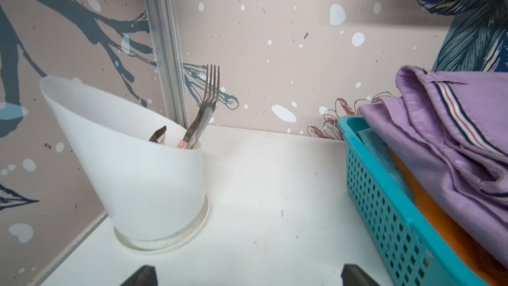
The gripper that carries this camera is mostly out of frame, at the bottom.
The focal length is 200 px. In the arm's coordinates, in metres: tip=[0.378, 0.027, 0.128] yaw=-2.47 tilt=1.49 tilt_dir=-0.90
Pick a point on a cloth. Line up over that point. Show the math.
Cloth: at (461, 176)
Going straight down, the gripper lands: below the image
Gap right in the image ≈ 0.173 m
Gap up in the image ≈ 0.077 m
Image right, in the arm's axes = (cos(yaw), sin(yaw)) = (cos(-2.47), sin(-2.47)) = (-0.783, -0.622)
Image up, in the arm's axes = (-sin(yaw), cos(yaw)) = (0.622, -0.783)
Move = gap right × image right + gap up × image up = 0.173 × (-0.783, -0.622) + 0.077 × (0.622, -0.783) = (-0.088, -0.168) m
New position = tip + move = (0.378, 0.027) + (-0.088, -0.168) = (0.290, -0.141) m
Length of the move = √((-0.088)² + (-0.168)²) = 0.190 m
Already lined up (within 0.02 m)? 0.190 ≥ 0.02, so no
